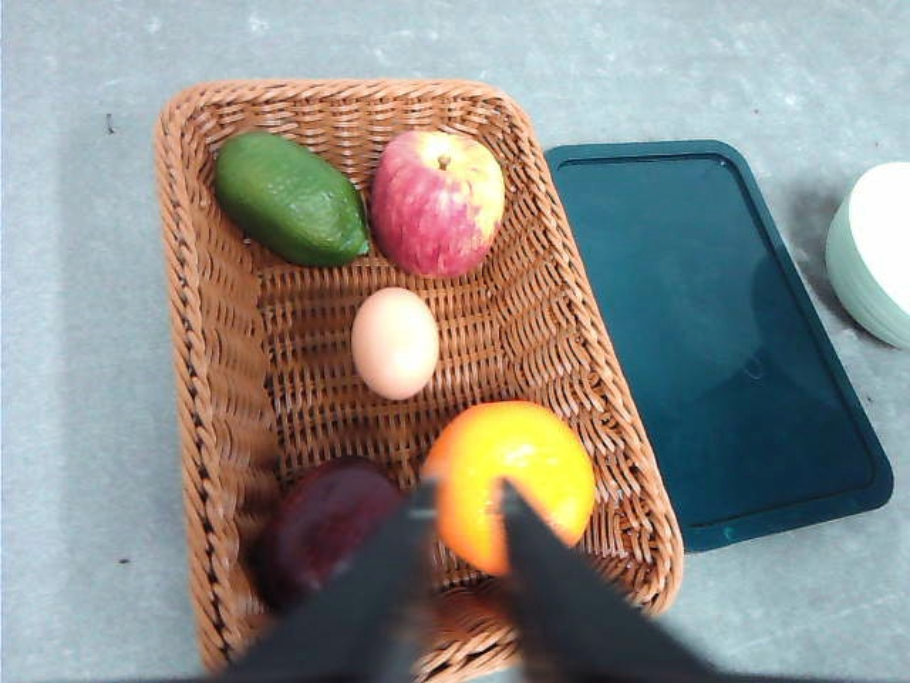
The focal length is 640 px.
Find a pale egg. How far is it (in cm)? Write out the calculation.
Position in the image: (395, 343)
Opposite edges: (395, 288), (395, 400)
Size in the image = 400 - 288 = 112 px
True size ≈ 5.6 cm
Depth = focal length × true size / size in the image = 640 × 5.6 / 112 = 32.0 cm
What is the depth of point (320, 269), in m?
0.361
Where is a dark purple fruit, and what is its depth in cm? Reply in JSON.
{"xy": [324, 528], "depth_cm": 24.6}
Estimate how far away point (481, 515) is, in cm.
26.6
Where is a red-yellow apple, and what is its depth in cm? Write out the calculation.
Position in the image: (438, 204)
Opposite edges: (427, 274), (447, 132)
Size in the image = √((447 - 427)² + (274 - 132)²) = 143 px
True size ≈ 7.5 cm
Depth = focal length × true size / size in the image = 640 × 7.5 / 143 = 33.6 cm
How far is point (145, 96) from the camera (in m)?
0.398
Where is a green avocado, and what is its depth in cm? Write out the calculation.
Position in the image: (292, 199)
Opposite edges: (265, 245), (320, 157)
Size in the image = √((320 - 265)² + (245 - 157)²) = 104 px
True size ≈ 5.3 cm
Depth = focal length × true size / size in the image = 640 × 5.3 / 104 = 32.6 cm
